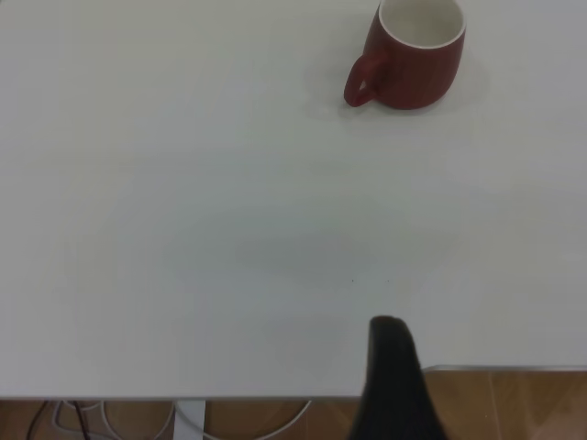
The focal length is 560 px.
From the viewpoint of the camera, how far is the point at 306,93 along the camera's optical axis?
0.572 m

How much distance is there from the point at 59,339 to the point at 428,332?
11.85 inches

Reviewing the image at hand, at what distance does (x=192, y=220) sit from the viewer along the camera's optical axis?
1.665 ft

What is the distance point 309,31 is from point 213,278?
29.5cm

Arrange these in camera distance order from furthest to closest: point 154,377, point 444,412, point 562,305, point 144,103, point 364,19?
point 444,412, point 364,19, point 144,103, point 562,305, point 154,377

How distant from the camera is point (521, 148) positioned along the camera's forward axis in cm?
54.7

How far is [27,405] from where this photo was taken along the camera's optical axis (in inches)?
51.05

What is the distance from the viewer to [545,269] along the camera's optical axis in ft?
1.615

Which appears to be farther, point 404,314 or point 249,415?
point 249,415

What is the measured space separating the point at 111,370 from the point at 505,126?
42.6 centimetres

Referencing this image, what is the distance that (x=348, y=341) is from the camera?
11.2 centimetres

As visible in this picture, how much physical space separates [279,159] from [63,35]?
274 mm

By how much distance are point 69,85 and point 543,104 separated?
1.564ft

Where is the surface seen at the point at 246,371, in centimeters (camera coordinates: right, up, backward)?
(-4.3, -11.6, -45.0)

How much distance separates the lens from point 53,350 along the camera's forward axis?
1.491ft

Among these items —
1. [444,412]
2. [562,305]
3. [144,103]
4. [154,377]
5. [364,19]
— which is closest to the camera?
[154,377]

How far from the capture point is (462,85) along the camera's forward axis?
579 millimetres

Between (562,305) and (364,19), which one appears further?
(364,19)

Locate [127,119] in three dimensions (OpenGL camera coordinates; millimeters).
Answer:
(-169, 105, -554)

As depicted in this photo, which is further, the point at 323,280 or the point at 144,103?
the point at 144,103

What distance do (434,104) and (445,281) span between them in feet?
0.622

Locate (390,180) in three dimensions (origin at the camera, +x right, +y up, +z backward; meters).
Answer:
(0.085, 0.044, -0.530)

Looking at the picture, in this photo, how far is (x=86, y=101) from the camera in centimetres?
56.2
